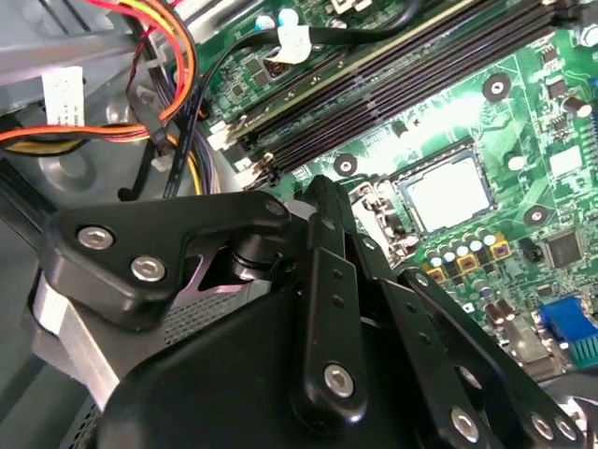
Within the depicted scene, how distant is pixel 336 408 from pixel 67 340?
0.055 metres

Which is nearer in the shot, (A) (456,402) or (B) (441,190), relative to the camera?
(A) (456,402)

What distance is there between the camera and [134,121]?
186 mm

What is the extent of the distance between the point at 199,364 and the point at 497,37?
166 mm

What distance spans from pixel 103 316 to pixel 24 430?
0.443ft

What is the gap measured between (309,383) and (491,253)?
6.84 inches

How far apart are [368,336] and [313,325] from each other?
0.022m

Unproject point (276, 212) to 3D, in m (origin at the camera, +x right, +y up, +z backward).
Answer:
(-0.007, 0.003, -0.112)

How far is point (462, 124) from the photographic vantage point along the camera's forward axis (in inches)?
6.82

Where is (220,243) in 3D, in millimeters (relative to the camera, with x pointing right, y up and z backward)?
(-21, -6, -100)

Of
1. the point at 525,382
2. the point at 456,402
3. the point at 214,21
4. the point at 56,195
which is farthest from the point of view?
the point at 56,195

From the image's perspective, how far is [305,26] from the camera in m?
0.139

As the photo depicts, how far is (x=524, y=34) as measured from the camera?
5.90 inches

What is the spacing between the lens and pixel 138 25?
0.140m

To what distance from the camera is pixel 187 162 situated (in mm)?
176

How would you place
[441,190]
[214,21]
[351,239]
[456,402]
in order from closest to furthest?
1. [456,402]
2. [351,239]
3. [214,21]
4. [441,190]

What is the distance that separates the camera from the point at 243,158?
0.587 ft

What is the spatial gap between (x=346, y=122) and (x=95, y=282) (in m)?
0.132

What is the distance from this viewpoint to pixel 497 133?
175mm

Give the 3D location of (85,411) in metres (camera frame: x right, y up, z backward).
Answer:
(-0.093, -0.083, -0.160)

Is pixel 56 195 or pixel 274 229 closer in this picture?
pixel 274 229

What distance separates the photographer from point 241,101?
17.1 centimetres

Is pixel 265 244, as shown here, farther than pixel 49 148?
No
